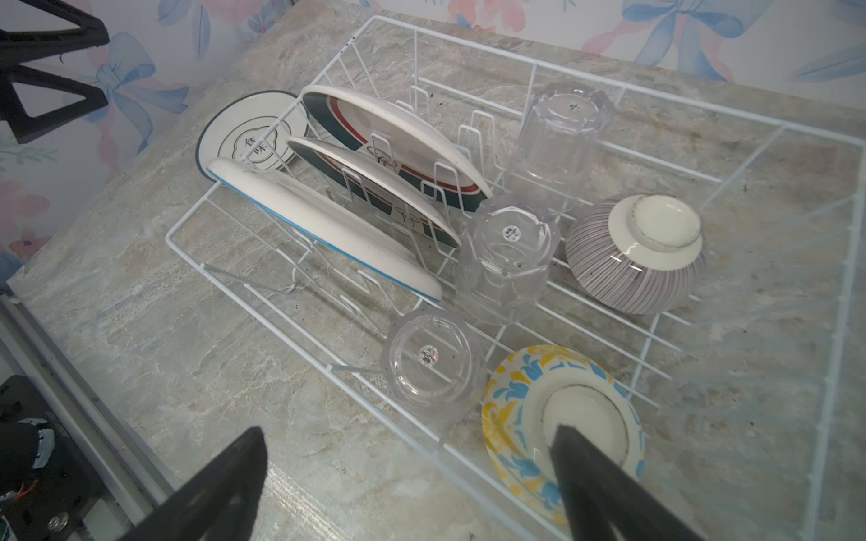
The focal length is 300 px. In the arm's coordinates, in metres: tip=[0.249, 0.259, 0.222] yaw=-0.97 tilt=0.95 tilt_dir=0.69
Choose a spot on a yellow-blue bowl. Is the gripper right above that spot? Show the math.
Yellow-blue bowl: pixel (524, 411)
Going straight down, the gripper lands at: (436, 439)
Gap right in the picture ≈ 0.067 m
Gap up in the picture ≈ 0.016 m
Picture right, in the arm's axes = (cos(yaw), sin(yaw)) = (cos(-0.97), sin(-0.97)) = (0.565, -0.825)
Picture up, in the arm's axes = (-sin(yaw), cos(yaw)) = (0.825, 0.565)
Move = gap right × picture right + gap up × picture up = 0.067 × (0.565, -0.825) + 0.016 × (0.825, 0.565) = (0.051, -0.046) m
Target = tip + move = (0.249, 0.259) + (0.051, -0.046) = (0.300, 0.213) m
Distance to move = √(0.051² + (-0.046)²) = 0.069 m
Lined up (within 0.02 m)? 0.069 ≥ 0.02, so no
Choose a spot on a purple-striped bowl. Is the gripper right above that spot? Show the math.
Purple-striped bowl: pixel (633, 255)
Going straight down, the gripper lands at: (436, 439)
Gap right in the picture ≈ 0.169 m
Gap up in the picture ≈ 0.122 m
Picture right, in the arm's axes = (cos(yaw), sin(yaw)) = (cos(-0.97), sin(-0.97)) = (0.565, -0.825)
Picture up, in the arm's axes = (-sin(yaw), cos(yaw)) = (0.825, 0.565)
Move = gap right × picture right + gap up × picture up = 0.169 × (0.565, -0.825) + 0.122 × (0.825, 0.565) = (0.196, -0.070) m
Target = tip + move = (0.249, 0.259) + (0.196, -0.070) = (0.445, 0.189) m
Distance to move = √(0.196² + (-0.070)²) = 0.208 m
Lined up (within 0.02 m)? 0.208 ≥ 0.02, so no
